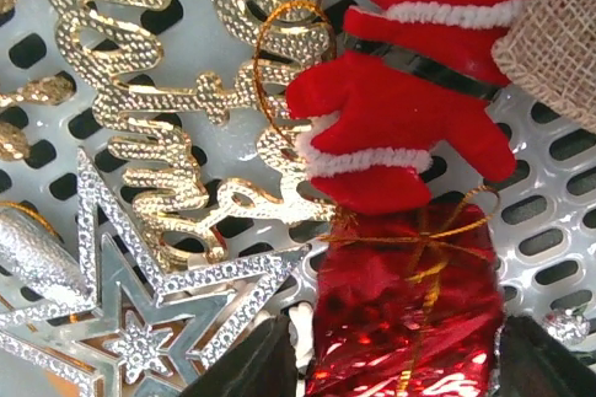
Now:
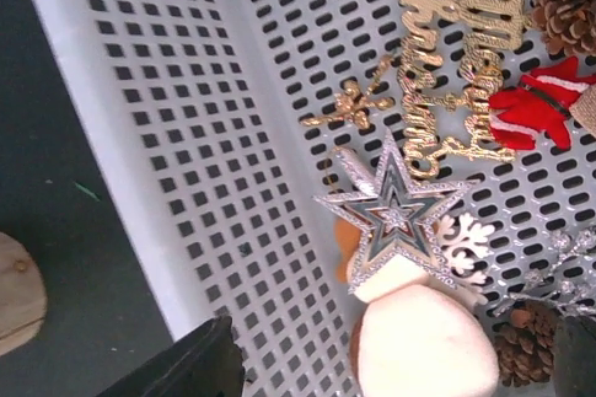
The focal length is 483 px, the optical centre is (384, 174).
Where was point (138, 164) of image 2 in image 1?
out of view
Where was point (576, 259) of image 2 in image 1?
hidden
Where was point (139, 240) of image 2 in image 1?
out of view
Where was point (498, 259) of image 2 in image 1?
hidden
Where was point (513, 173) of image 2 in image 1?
hidden
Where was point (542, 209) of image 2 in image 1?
hidden
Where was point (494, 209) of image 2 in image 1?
hidden
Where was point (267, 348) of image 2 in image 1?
out of view
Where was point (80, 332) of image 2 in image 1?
out of view
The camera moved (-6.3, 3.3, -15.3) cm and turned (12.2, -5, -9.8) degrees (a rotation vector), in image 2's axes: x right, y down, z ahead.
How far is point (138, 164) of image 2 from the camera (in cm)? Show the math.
In image 1: out of view, so can't triangulate
Depth ~ 20.1 cm
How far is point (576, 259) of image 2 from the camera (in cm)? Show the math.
In image 1: hidden, so can't triangulate
Depth ~ 26.1 cm
